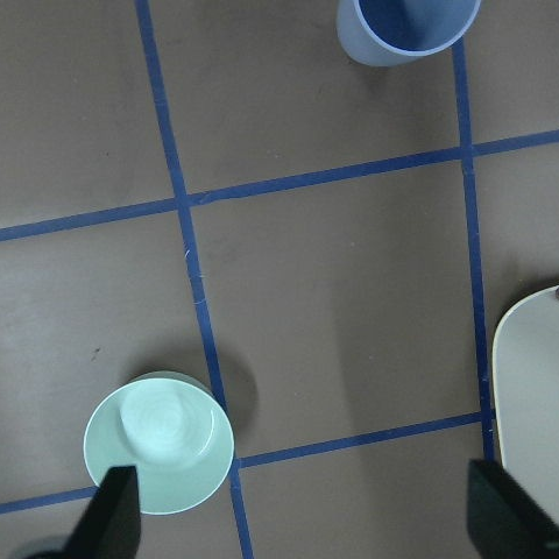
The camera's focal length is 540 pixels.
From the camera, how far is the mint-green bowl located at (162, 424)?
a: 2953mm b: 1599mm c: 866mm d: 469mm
d: 469mm

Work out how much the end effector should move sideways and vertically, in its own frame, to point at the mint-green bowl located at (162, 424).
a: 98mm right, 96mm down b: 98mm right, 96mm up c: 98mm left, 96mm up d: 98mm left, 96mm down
d: 98mm left, 96mm down

